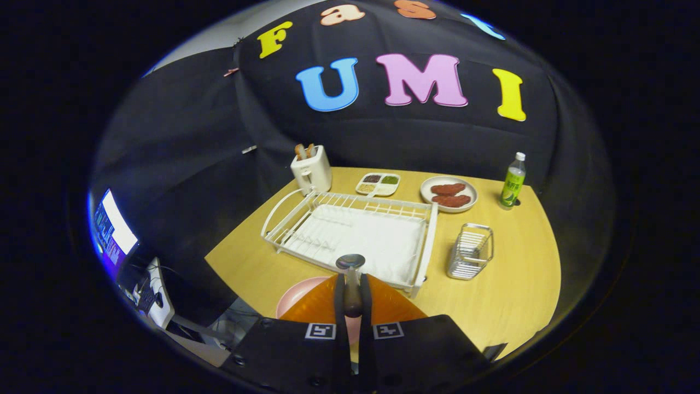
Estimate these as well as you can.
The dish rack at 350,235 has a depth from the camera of 47cm.
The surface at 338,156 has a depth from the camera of 90cm.
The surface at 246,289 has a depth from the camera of 35cm.
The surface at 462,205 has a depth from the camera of 49cm.
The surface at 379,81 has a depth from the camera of 57cm.
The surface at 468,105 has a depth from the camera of 50cm.
